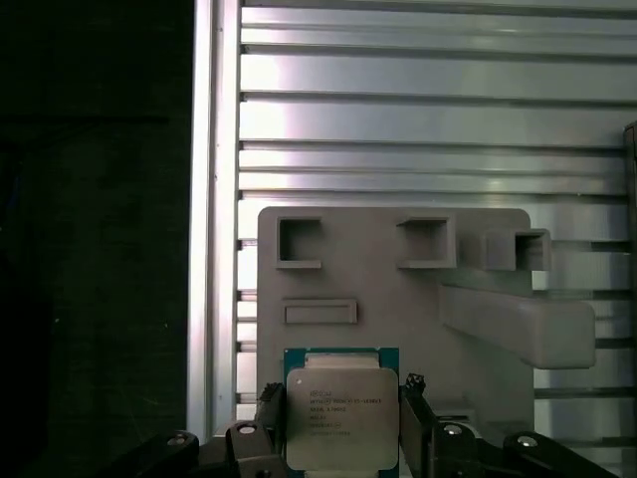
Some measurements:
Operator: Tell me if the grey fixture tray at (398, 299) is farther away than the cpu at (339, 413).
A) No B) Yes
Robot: B) Yes
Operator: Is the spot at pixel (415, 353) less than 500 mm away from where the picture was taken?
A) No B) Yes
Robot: B) Yes
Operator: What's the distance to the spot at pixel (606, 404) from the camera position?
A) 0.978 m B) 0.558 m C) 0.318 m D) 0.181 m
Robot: C) 0.318 m
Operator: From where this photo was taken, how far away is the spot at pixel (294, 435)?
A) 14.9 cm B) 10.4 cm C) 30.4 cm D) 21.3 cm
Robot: A) 14.9 cm
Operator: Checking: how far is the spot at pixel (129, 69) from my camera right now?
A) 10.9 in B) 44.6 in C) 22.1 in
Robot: B) 44.6 in
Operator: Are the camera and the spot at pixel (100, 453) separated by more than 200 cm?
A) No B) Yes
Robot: A) No
